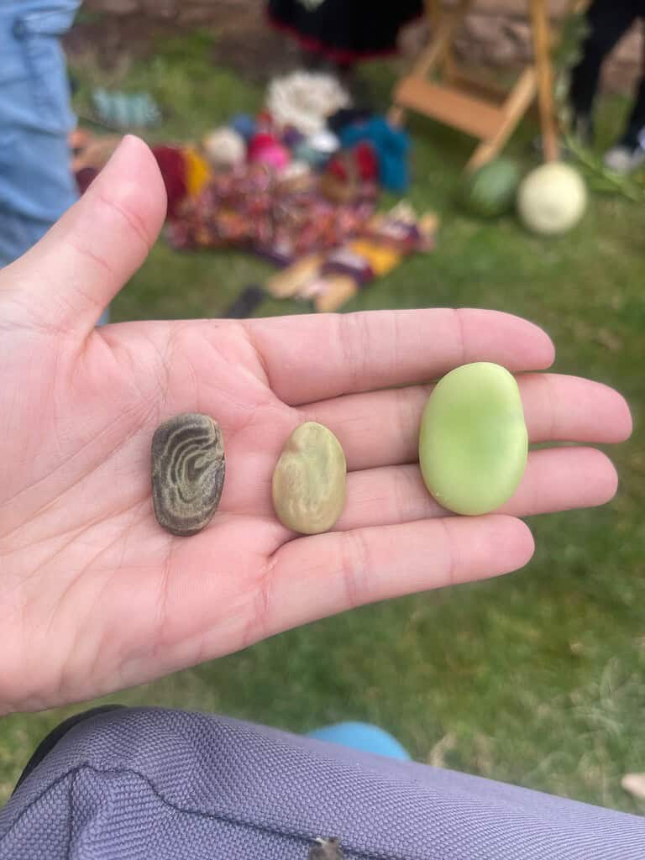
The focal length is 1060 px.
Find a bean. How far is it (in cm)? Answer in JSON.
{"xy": [474, 438], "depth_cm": 21.7}
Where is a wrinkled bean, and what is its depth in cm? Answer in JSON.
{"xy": [186, 472], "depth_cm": 21.2}
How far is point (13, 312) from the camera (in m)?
0.208
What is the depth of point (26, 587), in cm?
20.3
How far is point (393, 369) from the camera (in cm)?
23.4
